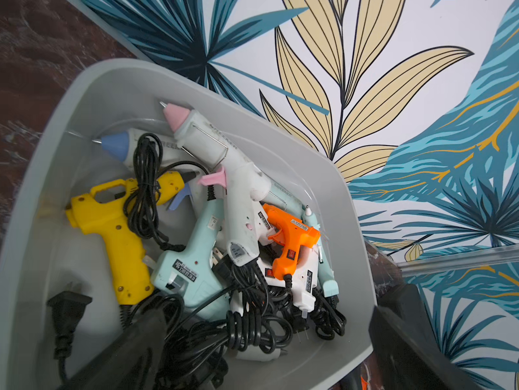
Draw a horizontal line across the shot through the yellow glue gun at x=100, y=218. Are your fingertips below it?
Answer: Yes
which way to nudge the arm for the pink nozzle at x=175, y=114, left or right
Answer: left
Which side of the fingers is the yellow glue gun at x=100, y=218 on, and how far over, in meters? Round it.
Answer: left 0.16
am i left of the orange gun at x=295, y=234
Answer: Yes
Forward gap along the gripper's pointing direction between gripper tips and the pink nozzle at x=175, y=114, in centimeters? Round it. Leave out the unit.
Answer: 20
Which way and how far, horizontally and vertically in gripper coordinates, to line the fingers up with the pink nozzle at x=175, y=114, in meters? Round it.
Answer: left 0.10; up 0.05
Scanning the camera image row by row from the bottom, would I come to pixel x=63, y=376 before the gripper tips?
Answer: Yes
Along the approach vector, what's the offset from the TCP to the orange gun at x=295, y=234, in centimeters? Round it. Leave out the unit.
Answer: 20
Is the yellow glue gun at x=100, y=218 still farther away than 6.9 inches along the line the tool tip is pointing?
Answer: No
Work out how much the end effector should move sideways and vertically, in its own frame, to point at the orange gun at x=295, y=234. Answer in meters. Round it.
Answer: right 0.04; down 0.11
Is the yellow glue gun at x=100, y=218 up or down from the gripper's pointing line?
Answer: down
